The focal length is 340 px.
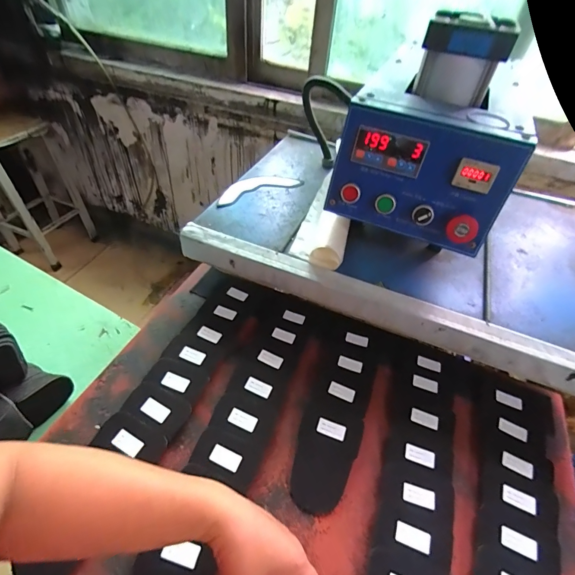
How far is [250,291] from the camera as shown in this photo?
2.229ft

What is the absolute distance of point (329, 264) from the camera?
559 mm

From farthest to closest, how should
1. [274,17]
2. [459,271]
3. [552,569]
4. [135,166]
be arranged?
[135,166], [274,17], [459,271], [552,569]

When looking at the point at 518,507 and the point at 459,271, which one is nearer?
the point at 518,507

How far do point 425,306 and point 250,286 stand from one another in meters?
0.331

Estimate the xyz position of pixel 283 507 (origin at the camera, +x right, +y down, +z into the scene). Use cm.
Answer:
(-0.5, 28.2, 43.8)

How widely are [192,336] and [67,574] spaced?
32.2 cm

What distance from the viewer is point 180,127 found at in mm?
1416

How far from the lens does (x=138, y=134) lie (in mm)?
1529

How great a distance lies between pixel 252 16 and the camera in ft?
3.701

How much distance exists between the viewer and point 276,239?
618 mm

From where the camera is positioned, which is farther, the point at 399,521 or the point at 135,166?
the point at 135,166

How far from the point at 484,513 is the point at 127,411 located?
0.499m

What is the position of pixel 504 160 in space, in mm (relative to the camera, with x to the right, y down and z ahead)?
(268, -157, 421)

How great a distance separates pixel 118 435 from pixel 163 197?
1496mm

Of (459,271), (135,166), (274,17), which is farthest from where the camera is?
(135,166)

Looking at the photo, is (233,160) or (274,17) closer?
(274,17)

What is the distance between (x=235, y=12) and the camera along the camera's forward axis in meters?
1.124

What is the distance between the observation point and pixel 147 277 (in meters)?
1.899

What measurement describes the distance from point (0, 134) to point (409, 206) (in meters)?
1.602

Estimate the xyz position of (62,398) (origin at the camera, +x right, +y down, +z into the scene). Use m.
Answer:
(-0.373, 0.184, 0.565)

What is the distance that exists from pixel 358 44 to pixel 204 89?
1.839 feet

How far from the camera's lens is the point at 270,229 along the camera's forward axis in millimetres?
636
